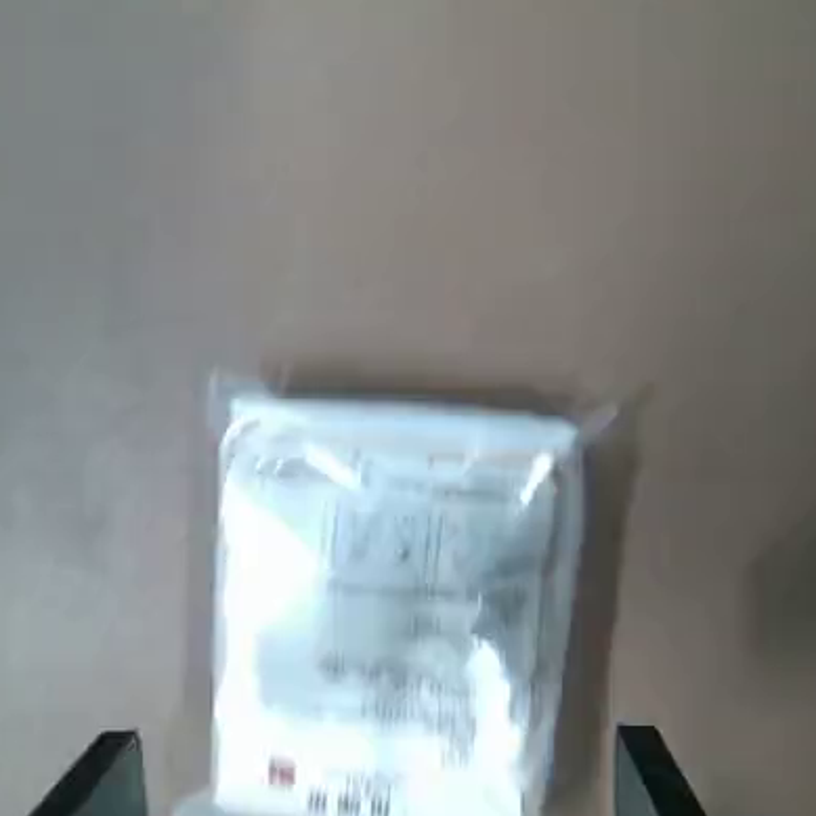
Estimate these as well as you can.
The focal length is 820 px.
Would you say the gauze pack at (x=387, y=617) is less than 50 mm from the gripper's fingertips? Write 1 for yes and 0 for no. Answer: 1
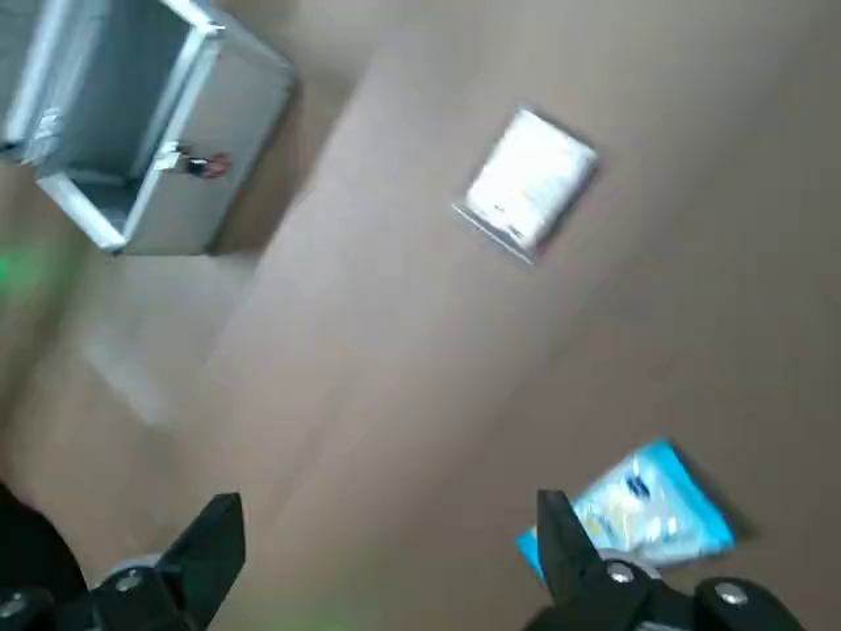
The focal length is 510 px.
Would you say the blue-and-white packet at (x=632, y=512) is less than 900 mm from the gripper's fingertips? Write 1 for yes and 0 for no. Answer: 1
